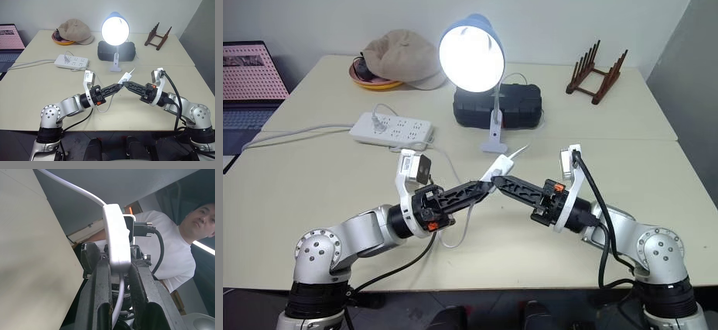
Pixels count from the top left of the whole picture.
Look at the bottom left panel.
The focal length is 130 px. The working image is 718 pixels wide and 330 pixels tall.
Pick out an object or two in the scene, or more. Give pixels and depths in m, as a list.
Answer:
- person (175, 236): 0.765 m
- switch (117, 236): 0.096 m

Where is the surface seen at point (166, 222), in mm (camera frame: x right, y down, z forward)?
(347, -165, 780)

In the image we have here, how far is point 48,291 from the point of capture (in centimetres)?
29.5

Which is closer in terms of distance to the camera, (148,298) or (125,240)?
(148,298)

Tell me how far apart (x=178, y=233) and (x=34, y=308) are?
0.791 meters

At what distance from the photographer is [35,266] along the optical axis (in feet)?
0.944

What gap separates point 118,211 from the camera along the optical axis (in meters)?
0.107

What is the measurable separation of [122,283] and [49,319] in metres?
0.236

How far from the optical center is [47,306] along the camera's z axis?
0.884 feet

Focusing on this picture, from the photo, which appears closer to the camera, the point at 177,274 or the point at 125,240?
the point at 125,240

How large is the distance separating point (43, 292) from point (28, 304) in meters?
0.048

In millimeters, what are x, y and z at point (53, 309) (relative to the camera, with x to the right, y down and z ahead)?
(-116, 130, 284)

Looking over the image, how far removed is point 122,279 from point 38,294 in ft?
0.755

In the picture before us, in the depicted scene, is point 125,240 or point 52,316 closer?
point 125,240

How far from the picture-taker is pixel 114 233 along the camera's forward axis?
97 mm

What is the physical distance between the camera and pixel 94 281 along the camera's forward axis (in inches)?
2.80

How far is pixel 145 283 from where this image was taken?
6.8cm

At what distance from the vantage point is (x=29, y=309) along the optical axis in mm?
225
